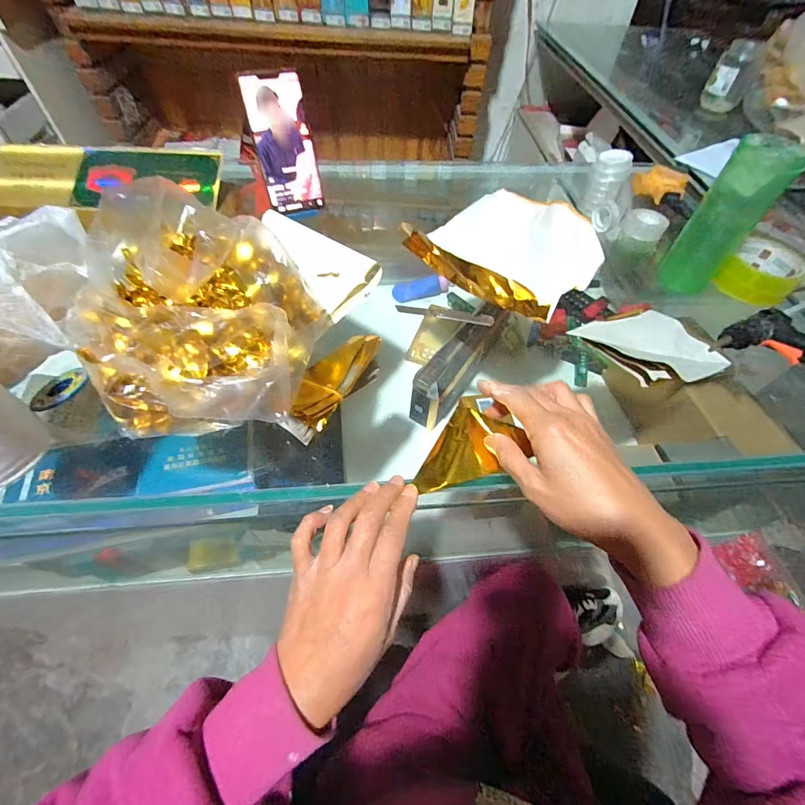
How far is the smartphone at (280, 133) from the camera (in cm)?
49.1
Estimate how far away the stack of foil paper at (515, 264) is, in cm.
47.0
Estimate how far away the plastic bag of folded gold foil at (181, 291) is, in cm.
31.9
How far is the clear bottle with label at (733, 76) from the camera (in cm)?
82.4
